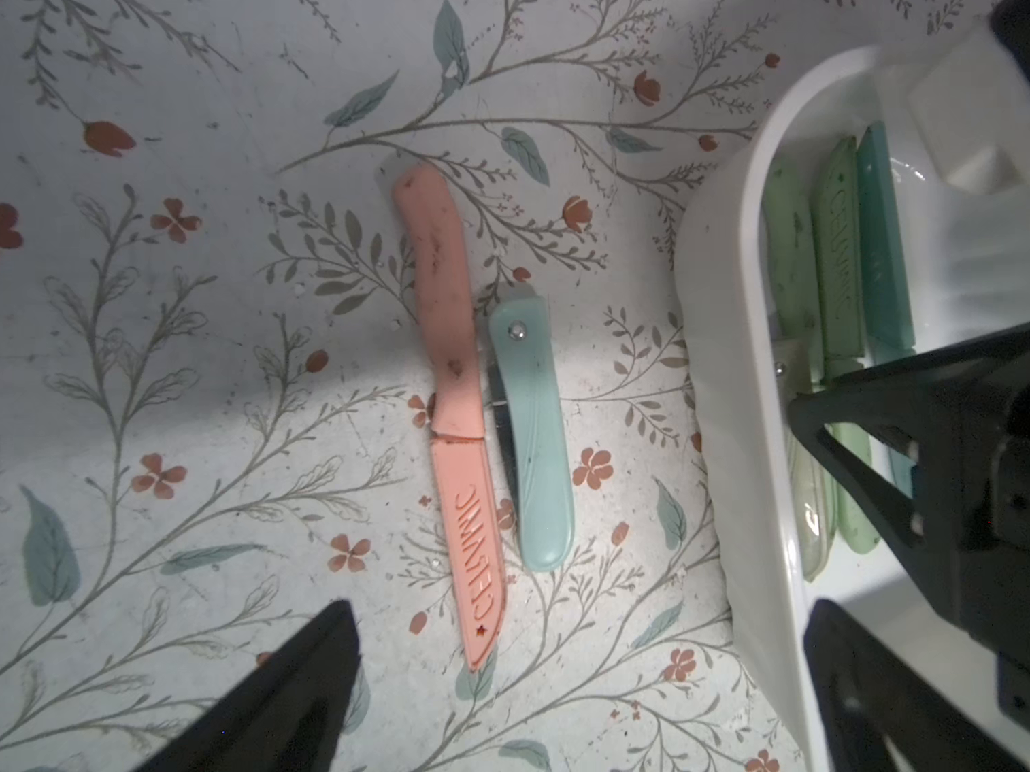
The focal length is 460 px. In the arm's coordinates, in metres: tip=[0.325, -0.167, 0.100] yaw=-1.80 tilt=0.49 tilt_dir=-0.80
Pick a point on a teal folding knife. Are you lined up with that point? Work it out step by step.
Teal folding knife: at (534, 435)
Spot straight below the gripper: (522, 499)
Gap right in the image ≈ 0.005 m
Gap up in the image ≈ 0.023 m
Image right, in the arm's axes = (cos(yaw), sin(yaw)) = (cos(-1.80), sin(-1.80)) = (-0.227, -0.974)
Image up, in the arm's axes = (-sin(yaw), cos(yaw)) = (0.974, -0.227)
Move = gap right * image right + gap up * image up = 0.005 * (-0.227, -0.974) + 0.023 * (0.974, -0.227) = (0.021, -0.010) m
New position = tip + move = (0.325, -0.167) + (0.021, -0.010) = (0.346, -0.177) m
Distance to move = sqrt(0.021^2 + (-0.010)^2) = 0.023 m
Lined up (within 0.02 m)? 0.023 >= 0.02, so no
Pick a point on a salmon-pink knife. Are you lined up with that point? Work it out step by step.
Salmon-pink knife: at (452, 351)
Spot straight below the gripper: (522, 499)
Gap right in the image ≈ -0.023 m
Gap up in the image ≈ 0.051 m
Image right, in the arm's axes = (cos(yaw), sin(yaw)) = (cos(-1.80), sin(-1.80)) = (-0.227, -0.974)
Image up, in the arm's axes = (-sin(yaw), cos(yaw)) = (0.974, -0.227)
Move = gap right * image right + gap up * image up = -0.023 * (-0.227, -0.974) + 0.051 * (0.974, -0.227) = (0.055, 0.011) m
New position = tip + move = (0.325, -0.167) + (0.055, 0.011) = (0.380, -0.156) m
Distance to move = sqrt(0.055^2 + 0.011^2) = 0.056 m
Lined up (within 0.02 m)? 0.056 >= 0.02, so no
